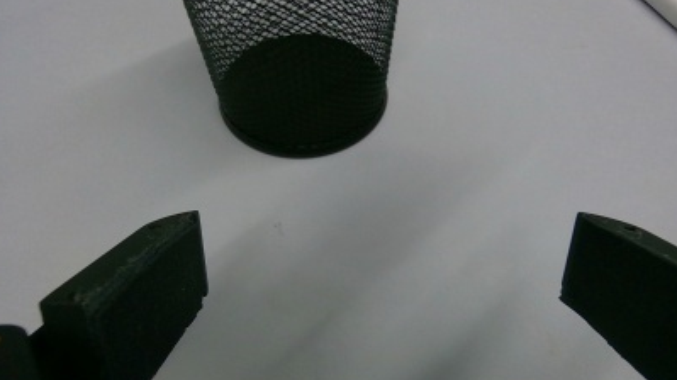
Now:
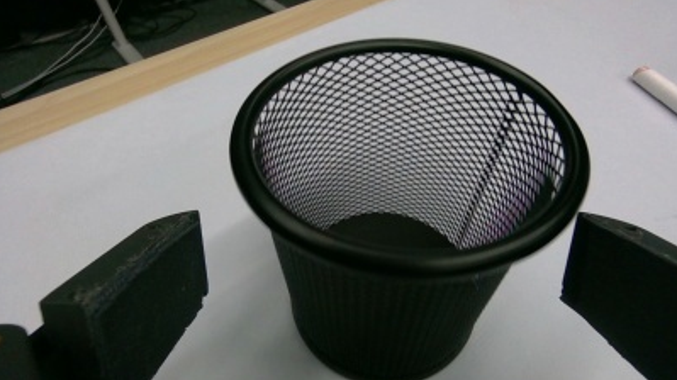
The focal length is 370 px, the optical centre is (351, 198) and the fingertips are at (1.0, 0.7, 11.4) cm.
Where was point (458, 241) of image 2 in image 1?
[372, 53]
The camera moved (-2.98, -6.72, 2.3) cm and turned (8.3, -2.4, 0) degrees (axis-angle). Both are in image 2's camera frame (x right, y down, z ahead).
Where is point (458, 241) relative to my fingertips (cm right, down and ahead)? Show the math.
Match in image 1: (372, 53)
Lens distortion: small
Corrected for the turn = (372, 53) rotated by (-8.3, 2.4, 0) degrees = (386, 112)
Disparity in y = 112 - 241 = -129 px
Pixels from centre = 112 - 198 = -86 px
Depth = (focal length * move down - pixels from centre * move ahead) / disparity = (370 * (-6.72) - (-86) * 2.3) / (-129) = (-2486.4 - (-197.8)) / (-129) = -2288.6 / (-129) = 17.7 cm
Right of the camera = (x - centre x) * depth / focal length = (458 - 351) * 17.7 / 370 = 5.1 cm
Down from the camera = (y - centre y) * depth / focal length = (241 - 198) * 17.7 / 370 = 2.1 cm
Offset = (right, down, depth) - fingertips = (5.1, 2.1, 17.7) - (1.0, 0.7, 11.4) = (4.1, 1.4, 6.3) cm
Between the fingers? no
